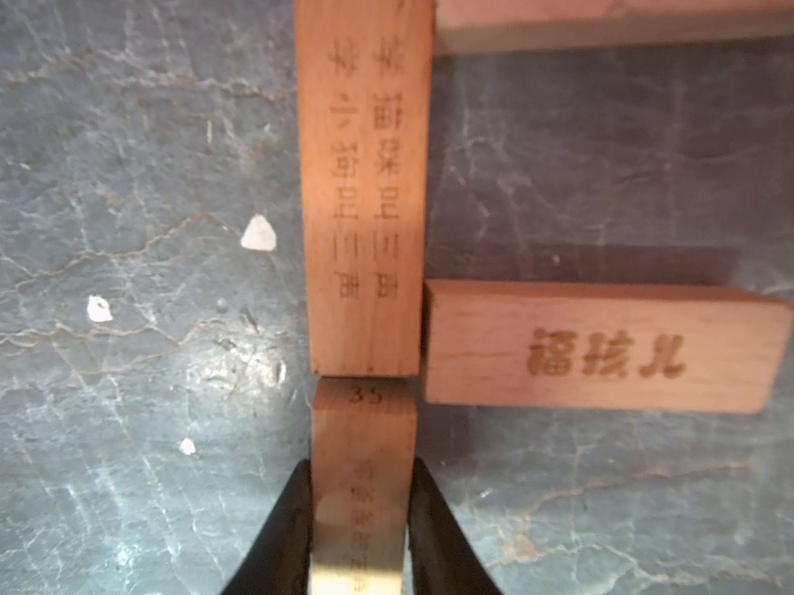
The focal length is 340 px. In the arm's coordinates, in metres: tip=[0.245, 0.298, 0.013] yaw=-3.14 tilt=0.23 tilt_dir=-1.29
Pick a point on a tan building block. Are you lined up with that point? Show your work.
Tan building block: at (362, 423)
Where the gripper would land: (359, 482)
Error right in the image ≈ 0.002 m
Error up in the image ≈ 0.025 m
Image right, in the arm's axes = (cos(yaw), sin(yaw)) = (cos(-3.14), sin(-3.14)) = (-1.000, -0.002)
Image up, in the arm's axes = (-sin(yaw), cos(yaw)) = (0.002, -1.000)
Move = error right * image right + error up * image up = 0.002 * (-1.000, -0.002) + 0.025 * (0.002, -1.000) = (-0.002, -0.025) m
Target = tip + move = (0.245, 0.298) + (-0.002, -0.025) = (0.243, 0.273) m
Length of the move = sqrt((-0.002)^2 + (-0.025)^2) = 0.025 m
Lined up (within 0.02 m)? 0.025 >= 0.02, so no
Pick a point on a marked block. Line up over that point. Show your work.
Marked block: at (601, 350)
Where the gripper would land: (359, 482)
Error right in the image ≈ 0.053 m
Error up in the image ≈ 0.043 m
Image right, in the arm's axes = (cos(yaw), sin(yaw)) = (cos(-3.14), sin(-3.14)) = (-1.000, -0.002)
Image up, in the arm's axes = (-sin(yaw), cos(yaw)) = (0.002, -1.000)
Move = error right * image right + error up * image up = 0.053 * (-1.000, -0.002) + 0.043 * (0.002, -1.000) = (-0.053, -0.043) m
Target = tip + move = (0.245, 0.298) + (-0.053, -0.043) = (0.192, 0.255) m
Length of the move = sqrt((-0.053)^2 + (-0.043)^2) = 0.068 m
Lined up already (within 0.02 m)? 0.068 >= 0.02, so no
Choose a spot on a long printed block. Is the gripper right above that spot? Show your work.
Long printed block: at (365, 181)
Where the gripper would land: (359, 482)
Error right in the image ≈ 0.002 m
Error up in the image ≈ 0.076 m
Image right, in the arm's axes = (cos(yaw), sin(yaw)) = (cos(-3.14), sin(-3.14)) = (-1.000, -0.002)
Image up, in the arm's axes = (-sin(yaw), cos(yaw)) = (0.002, -1.000)
Move = error right * image right + error up * image up = 0.002 * (-1.000, -0.002) + 0.076 * (0.002, -1.000) = (-0.002, -0.076) m
Target = tip + move = (0.245, 0.298) + (-0.002, -0.076) = (0.243, 0.222) m
Length of the move = sqrt((-0.002)^2 + (-0.076)^2) = 0.076 m
Lined up (within 0.02 m)? 0.076 >= 0.02, so no
